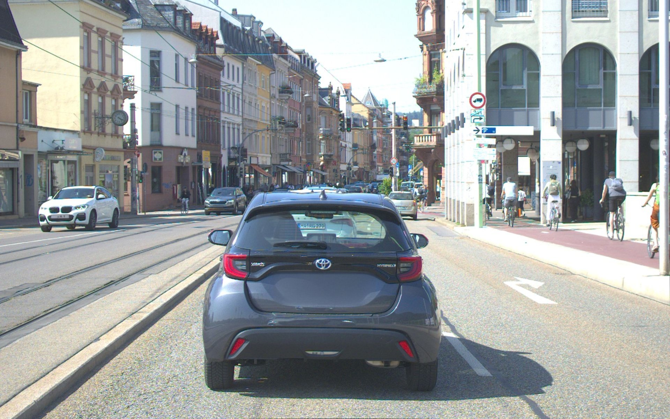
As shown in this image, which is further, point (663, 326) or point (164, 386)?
point (663, 326)

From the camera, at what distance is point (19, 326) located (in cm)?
1249

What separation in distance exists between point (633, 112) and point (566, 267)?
75.7 feet

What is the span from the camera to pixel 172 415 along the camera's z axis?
806cm

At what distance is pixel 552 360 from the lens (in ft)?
35.4

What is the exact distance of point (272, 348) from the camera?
8264mm

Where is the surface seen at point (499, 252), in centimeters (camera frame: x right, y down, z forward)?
(393, 111, 2819)

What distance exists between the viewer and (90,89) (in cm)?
6667

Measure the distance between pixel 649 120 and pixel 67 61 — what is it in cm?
3498

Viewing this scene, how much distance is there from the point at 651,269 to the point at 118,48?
182ft

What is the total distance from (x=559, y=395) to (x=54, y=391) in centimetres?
369

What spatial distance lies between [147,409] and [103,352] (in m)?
2.06

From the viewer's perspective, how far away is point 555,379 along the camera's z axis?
9740mm

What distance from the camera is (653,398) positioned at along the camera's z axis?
884cm

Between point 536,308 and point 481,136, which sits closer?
point 536,308

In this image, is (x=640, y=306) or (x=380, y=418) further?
(x=640, y=306)

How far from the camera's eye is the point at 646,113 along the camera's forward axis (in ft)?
146

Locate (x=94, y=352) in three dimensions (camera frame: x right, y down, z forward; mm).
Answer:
(-2023, 1242, 10157)

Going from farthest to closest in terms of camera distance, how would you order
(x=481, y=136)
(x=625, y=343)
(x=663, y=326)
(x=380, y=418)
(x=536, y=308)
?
(x=481, y=136)
(x=536, y=308)
(x=663, y=326)
(x=625, y=343)
(x=380, y=418)

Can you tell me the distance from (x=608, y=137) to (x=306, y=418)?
44271mm

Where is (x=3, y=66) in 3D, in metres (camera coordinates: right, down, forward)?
(-14.97, -6.27, 54.36)

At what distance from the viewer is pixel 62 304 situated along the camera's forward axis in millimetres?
14915

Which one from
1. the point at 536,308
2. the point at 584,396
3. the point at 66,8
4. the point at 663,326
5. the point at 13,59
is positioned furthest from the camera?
the point at 66,8
